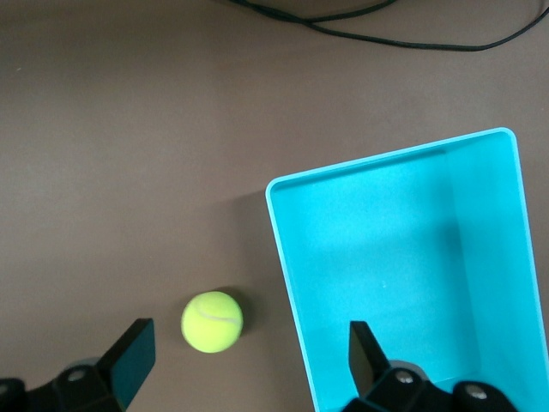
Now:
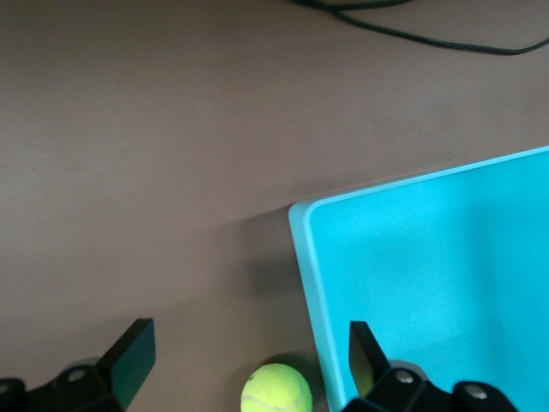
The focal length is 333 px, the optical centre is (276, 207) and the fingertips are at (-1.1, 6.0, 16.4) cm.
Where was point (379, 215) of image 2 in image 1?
[344, 190]
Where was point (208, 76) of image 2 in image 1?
[207, 82]
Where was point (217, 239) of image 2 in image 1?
[212, 214]
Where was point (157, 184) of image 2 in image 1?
[167, 170]
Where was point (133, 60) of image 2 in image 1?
[148, 72]
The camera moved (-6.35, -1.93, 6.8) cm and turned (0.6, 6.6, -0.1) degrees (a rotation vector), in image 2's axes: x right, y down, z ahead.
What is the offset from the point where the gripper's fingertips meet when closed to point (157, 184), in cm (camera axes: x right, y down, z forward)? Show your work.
Match in image 1: (167, 170)
Lens distortion: small
Without the rotation = (167, 170) rotated by (-0.6, -6.6, 0.1) degrees = (123, 172)
Shift in x = 123 - 157 = -34 px
Pixels from centre = 123 - 276 = -153 px
Depth = (focal length · move right - pixels from centre · move ahead) / shift = (333 · (-6.35) - (-153) · 6.8) / (-34) = (-2114.55 - (-1040.4)) / (-34) = -1074.15 / (-34) = 31.6 cm
Right of the camera = (x - centre x) · depth / focal length = (157 - 276) · 31.6 / 333 = -11.3 cm
Down from the camera = (y - centre y) · depth / focal length = (184 - 207) · 31.6 / 333 = -2.2 cm
From the fingertips = (right, down, depth) - fingertips = (-11.3, -2.2, 31.6) - (-1.1, 6.0, 16.4) = (-10.2, -8.2, 15.2) cm
Between the fingers? no
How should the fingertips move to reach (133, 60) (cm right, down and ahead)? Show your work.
Match in image 1: (148, 72)
Lens distortion: small
Without the rotation = (148, 72) rotated by (-0.6, -6.6, 0.1) degrees = (103, 69)
Shift in x = 103 - 133 = -30 px
Pixels from centre = 103 - 276 = -173 px
Depth = (focal length · move right - pixels from centre · move ahead) / shift = (333 · (-6.35) - (-173) · 6.8) / (-30) = (-2114.55 - (-1176.4)) / (-30) = -938.15 / (-30) = 31.3 cm
Right of the camera ≈ -13.6 cm
Down from the camera ≈ -13.9 cm
From the fingertips = (right, down, depth) - fingertips = (-13.6, -13.9, 31.3) - (-1.1, 6.0, 16.4) = (-12.5, -19.9, 14.9) cm
Between the fingers? no
